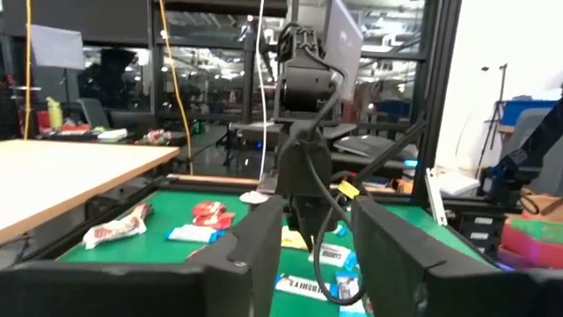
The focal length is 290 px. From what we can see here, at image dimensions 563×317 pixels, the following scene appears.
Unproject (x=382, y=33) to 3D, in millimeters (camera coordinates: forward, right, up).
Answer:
(3341, 1159, 1503)

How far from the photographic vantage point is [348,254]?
50.0cm

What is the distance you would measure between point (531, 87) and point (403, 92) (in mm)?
1245

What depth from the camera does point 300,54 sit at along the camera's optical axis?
0.422 meters

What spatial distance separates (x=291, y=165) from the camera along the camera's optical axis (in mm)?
303

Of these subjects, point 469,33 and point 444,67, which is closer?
point 444,67

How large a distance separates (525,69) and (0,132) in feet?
14.699

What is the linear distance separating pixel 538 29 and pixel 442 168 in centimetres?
163.8

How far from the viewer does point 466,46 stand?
301.4cm

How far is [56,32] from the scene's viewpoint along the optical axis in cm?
275.7

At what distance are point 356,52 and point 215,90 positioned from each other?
91.57 inches

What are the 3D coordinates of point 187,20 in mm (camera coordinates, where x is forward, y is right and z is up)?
(3215, -1093, 1598)

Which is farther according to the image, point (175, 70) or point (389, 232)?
point (175, 70)

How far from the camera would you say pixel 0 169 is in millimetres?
813

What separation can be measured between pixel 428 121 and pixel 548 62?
127.29 inches

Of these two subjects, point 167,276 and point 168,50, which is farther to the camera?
point 168,50

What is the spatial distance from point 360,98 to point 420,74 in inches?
29.04

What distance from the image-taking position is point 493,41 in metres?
2.945

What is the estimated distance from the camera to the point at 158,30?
312.3 centimetres

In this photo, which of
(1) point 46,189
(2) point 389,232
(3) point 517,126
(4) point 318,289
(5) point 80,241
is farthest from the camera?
(3) point 517,126

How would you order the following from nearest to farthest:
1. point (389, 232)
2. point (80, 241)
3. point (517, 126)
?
point (389, 232) → point (80, 241) → point (517, 126)

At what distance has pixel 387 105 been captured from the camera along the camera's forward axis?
356.5 cm

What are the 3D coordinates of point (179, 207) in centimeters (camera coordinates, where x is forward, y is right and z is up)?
(66.1, -24.2, -10.7)
